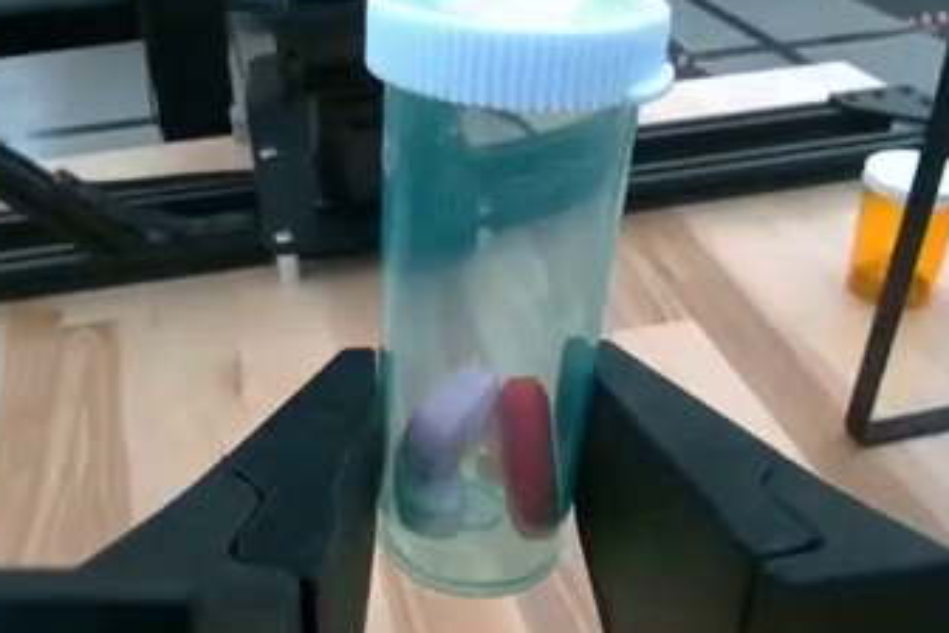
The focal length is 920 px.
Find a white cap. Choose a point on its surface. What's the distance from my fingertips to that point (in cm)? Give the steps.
Where the fingertips would meet: pixel (468, 387), depth ≈ 10.9 cm
White cap: pixel (521, 40), depth ≈ 7.2 cm
Forward = object depth - fingertip depth = 7.2 - 10.9 = -3.7 cm
Right of the fingertips ≈ 0.1 cm
Down from the fingertips ≈ -3.3 cm
Distance = sqrt(forward^2 + right^2 + down^2) = sqrt((-3.7)^2 + 0.1^2 + (-3.3)^2) = 5.0 cm
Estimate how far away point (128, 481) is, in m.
0.371
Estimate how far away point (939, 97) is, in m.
0.295
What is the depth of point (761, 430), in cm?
37.7
